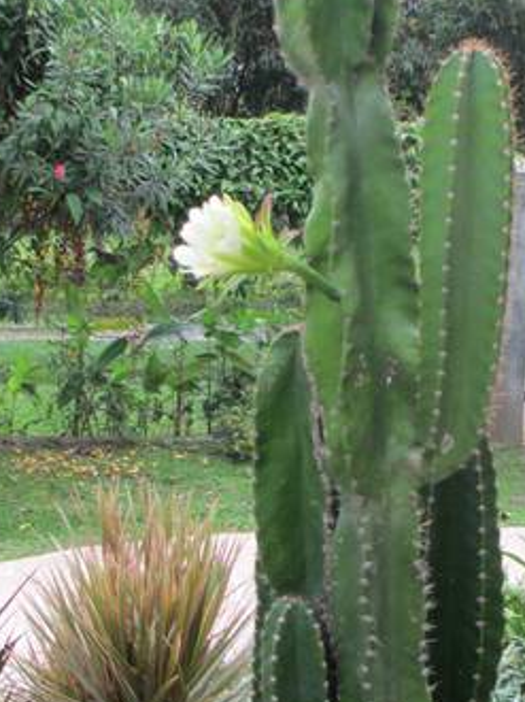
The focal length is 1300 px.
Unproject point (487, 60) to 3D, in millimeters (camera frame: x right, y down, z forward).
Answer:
(372, -480, 2120)

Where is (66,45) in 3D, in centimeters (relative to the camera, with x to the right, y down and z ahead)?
(-118, -186, 799)

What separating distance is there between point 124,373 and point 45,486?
1364mm

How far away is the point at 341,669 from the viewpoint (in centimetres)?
203

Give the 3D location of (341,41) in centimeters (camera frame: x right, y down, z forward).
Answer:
(12, -48, 201)

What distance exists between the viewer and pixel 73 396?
918cm

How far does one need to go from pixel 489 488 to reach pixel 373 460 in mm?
367

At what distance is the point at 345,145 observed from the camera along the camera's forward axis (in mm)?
2004

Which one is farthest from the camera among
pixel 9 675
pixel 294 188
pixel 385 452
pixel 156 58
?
pixel 294 188

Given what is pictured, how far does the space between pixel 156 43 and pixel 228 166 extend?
470 centimetres

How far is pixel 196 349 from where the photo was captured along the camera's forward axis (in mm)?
10477

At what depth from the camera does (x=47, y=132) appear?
26.5ft

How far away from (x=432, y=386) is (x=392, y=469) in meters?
0.14

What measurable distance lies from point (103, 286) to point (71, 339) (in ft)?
1.45

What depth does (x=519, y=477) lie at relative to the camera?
27.9 ft

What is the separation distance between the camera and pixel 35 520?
7.31 metres

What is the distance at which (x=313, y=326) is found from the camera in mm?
2054

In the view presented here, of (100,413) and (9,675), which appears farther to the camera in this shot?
(100,413)

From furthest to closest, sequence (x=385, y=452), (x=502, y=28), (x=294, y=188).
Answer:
(x=502, y=28) → (x=294, y=188) → (x=385, y=452)

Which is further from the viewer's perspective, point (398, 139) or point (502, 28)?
point (502, 28)

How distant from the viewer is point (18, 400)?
432 inches

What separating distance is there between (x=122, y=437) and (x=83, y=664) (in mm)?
6088

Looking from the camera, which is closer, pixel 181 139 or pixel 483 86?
pixel 483 86
